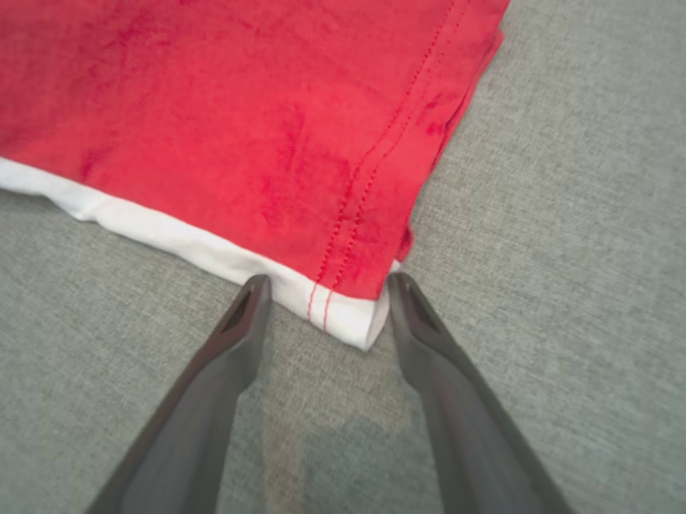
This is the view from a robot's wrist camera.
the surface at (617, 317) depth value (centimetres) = 10.2
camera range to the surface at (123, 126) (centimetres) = 11.5
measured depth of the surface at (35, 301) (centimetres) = 10.7
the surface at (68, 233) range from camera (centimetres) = 11.3
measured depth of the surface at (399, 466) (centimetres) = 9.0
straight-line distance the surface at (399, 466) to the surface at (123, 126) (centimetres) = 13.5
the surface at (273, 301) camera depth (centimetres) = 10.4
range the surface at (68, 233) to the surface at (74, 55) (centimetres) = 6.3
